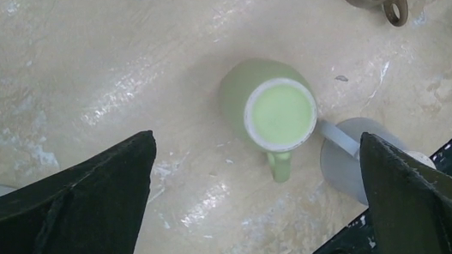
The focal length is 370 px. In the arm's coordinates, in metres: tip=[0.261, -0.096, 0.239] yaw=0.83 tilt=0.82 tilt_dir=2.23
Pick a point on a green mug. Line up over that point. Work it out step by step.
Green mug: pixel (264, 95)
Where the gripper would land: (229, 100)
Offset right in the picture ≈ 0.024 m
Offset up in the picture ≈ 0.007 m
Picture right, in the arm's axes = (cos(yaw), sin(yaw)) = (cos(0.83), sin(0.83)) = (0.675, 0.738)
Picture up, in the arm's axes = (-sin(yaw), cos(yaw)) = (-0.738, 0.675)
Move = offset right × picture right + offset up × picture up = 0.024 × (0.675, 0.738) + 0.007 × (-0.738, 0.675) = (0.011, 0.022) m
New position = tip + move = (0.261, -0.096) + (0.011, 0.022) = (0.272, -0.074) m
Length of the move = √(0.011² + 0.022²) = 0.025 m
Already lined up (within 0.02 m)? 0.025 ≥ 0.02, so no
